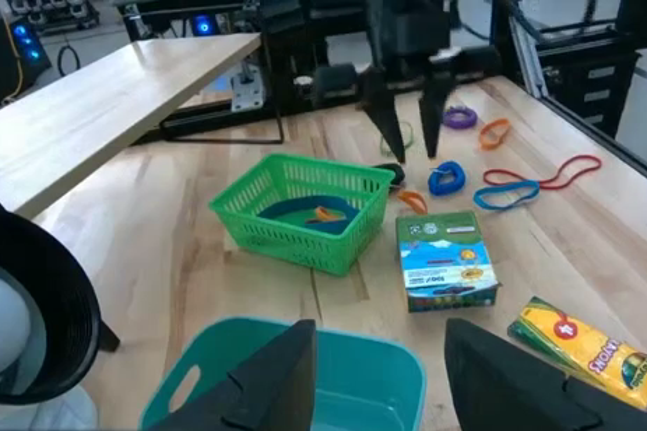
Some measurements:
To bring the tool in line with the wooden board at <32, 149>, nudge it left.
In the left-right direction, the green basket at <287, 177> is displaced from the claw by 73mm left.
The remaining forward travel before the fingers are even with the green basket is 406mm.
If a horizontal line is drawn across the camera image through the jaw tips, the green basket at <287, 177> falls above it.
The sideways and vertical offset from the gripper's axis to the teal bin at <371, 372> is 8mm right and 114mm down.
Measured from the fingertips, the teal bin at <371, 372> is 190mm away.
